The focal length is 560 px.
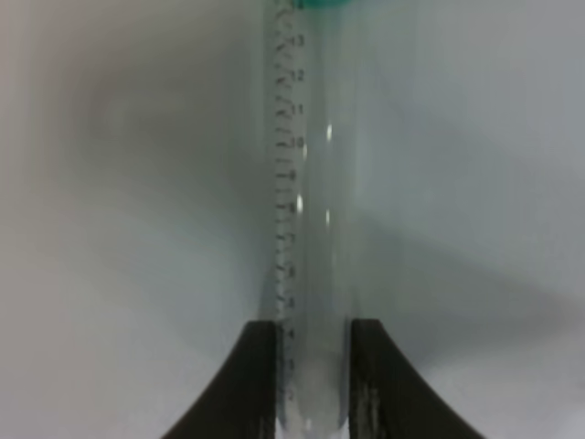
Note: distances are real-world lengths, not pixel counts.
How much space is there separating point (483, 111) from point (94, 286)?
0.319 feet

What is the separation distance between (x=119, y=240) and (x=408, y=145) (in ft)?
0.231

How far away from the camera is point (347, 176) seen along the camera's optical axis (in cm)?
12.7

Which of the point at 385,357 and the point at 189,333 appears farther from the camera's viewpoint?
the point at 189,333

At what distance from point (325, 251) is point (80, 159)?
0.061m

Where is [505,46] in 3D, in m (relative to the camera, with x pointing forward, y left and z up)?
(0.121, -0.045, 0.037)

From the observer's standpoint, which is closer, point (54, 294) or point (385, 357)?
point (385, 357)

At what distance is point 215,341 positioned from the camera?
131mm

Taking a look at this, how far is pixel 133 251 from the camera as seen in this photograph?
0.431ft

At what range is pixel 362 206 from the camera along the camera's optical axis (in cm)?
12.7

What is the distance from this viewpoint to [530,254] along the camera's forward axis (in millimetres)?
123

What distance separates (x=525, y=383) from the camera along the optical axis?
95 mm

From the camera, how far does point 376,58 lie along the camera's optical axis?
0.406 feet

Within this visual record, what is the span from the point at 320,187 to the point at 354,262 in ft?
0.062

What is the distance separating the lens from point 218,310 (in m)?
0.130

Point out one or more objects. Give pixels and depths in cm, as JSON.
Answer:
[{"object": "test tube", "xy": [305, 184], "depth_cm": 12.8}, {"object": "white bench", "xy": [475, 184], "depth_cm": 12.3}]

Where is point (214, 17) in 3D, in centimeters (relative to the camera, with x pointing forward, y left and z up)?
(12.7, 1.8, 4.6)
